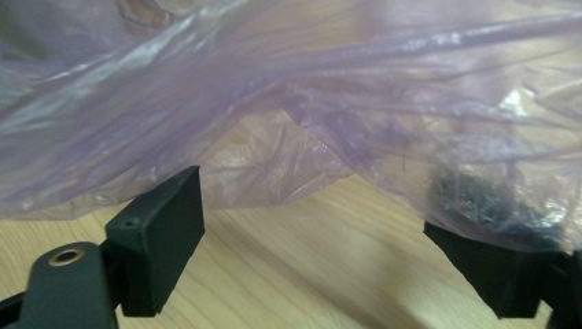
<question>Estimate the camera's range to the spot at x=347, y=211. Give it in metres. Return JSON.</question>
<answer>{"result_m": 0.124}</answer>
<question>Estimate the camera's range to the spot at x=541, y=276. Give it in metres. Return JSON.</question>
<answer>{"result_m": 0.063}</answer>
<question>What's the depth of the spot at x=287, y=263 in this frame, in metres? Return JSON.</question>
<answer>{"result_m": 0.112}</answer>
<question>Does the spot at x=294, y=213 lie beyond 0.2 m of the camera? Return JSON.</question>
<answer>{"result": false}</answer>
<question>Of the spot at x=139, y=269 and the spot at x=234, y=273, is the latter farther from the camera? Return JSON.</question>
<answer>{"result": true}</answer>
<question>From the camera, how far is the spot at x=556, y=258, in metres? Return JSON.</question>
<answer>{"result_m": 0.062}</answer>
